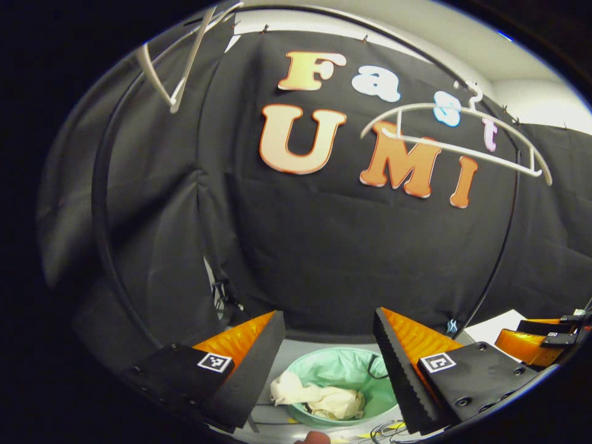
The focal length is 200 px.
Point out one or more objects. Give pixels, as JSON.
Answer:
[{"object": "grey floor", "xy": [299, 351]}, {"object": "bare white hanger", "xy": [459, 139]}, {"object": "laundry hamper", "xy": [379, 404]}]

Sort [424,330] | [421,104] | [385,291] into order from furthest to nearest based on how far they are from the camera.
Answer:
1. [385,291]
2. [421,104]
3. [424,330]

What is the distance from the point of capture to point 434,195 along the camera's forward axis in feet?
2.155

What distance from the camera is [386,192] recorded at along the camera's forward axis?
0.694 m

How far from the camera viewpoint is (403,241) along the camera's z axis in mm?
739

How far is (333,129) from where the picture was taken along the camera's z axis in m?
0.647

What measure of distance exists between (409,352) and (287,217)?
74.2 centimetres

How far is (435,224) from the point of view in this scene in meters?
0.690

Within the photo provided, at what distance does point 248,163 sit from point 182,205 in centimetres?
31.8

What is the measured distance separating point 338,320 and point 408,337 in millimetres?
957

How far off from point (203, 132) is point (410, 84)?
3.030 ft

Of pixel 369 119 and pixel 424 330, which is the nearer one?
pixel 424 330

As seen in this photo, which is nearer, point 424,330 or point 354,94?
point 424,330

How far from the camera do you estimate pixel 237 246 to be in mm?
888

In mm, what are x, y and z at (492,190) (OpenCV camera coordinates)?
(896, -176, 561)

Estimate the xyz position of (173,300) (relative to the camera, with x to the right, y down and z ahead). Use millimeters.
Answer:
(-489, 332, 599)

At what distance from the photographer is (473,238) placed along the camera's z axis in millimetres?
652

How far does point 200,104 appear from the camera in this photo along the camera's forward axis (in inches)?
24.14
